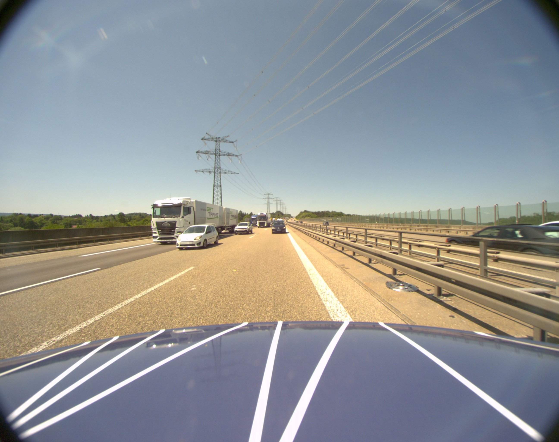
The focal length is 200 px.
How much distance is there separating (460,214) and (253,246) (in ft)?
97.1

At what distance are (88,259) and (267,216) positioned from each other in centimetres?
4098

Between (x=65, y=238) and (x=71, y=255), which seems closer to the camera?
(x=71, y=255)

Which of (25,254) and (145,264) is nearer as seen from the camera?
(145,264)

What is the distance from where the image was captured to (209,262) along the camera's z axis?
27.0 ft

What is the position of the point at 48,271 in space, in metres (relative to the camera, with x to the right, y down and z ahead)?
(-9.03, 1.86, 7.64)

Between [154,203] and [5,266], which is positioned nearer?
[5,266]

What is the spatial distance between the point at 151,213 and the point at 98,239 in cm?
603

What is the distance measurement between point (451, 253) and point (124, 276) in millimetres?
10066

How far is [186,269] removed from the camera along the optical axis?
280 inches

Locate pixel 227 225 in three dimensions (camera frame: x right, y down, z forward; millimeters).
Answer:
(-7225, 351, 26917)

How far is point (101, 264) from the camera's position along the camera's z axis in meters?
8.56

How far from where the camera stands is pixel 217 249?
12339mm

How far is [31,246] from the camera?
1200 centimetres

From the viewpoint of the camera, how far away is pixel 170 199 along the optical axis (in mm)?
16391

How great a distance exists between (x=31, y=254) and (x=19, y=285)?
9.20m

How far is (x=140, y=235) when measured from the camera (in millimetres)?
21376

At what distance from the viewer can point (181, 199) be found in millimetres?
15924

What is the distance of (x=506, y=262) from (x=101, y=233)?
25.2 meters

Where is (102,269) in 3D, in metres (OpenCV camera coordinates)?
(-6.86, 1.80, 7.58)

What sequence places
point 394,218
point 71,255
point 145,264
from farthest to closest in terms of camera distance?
1. point 394,218
2. point 71,255
3. point 145,264

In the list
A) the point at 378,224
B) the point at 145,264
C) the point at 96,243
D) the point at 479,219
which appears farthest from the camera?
the point at 378,224

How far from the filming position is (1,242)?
37.8ft
